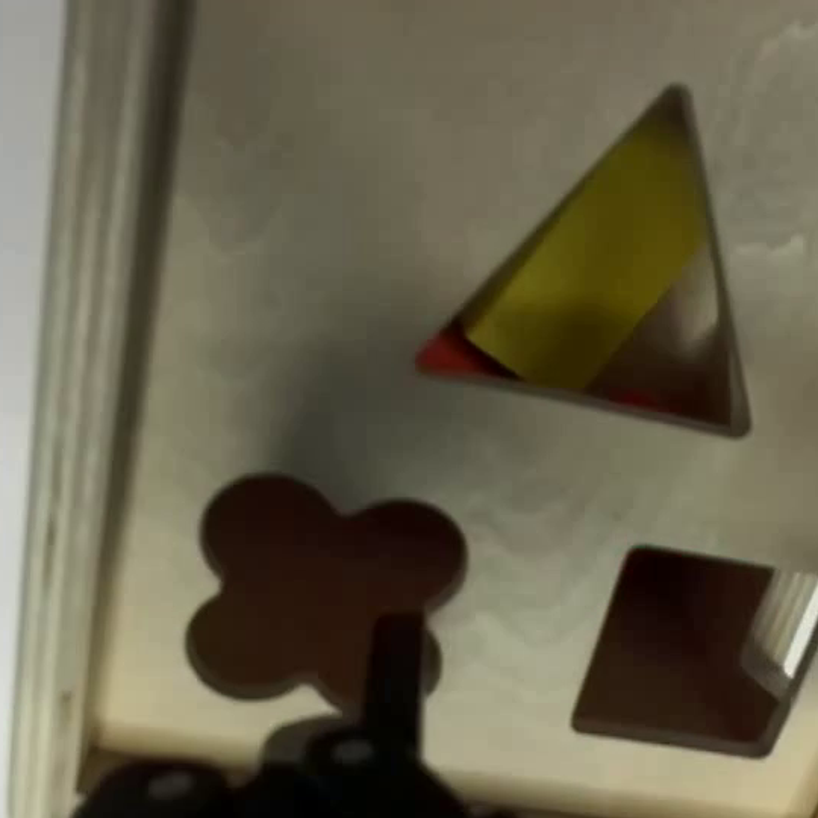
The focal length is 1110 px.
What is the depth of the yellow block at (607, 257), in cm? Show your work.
Actual span ≈ 3.6 cm
Edges: (508, 369), (698, 157)
Span in the image = √((698 - 508)² + (369 - 157)²) = 285 px
Depth = focal length · actual span / span in the image = 1110 · 3.6 / 285 = 14.0 cm
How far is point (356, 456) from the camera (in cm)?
15.2
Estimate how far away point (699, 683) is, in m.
0.191
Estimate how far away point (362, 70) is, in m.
0.129
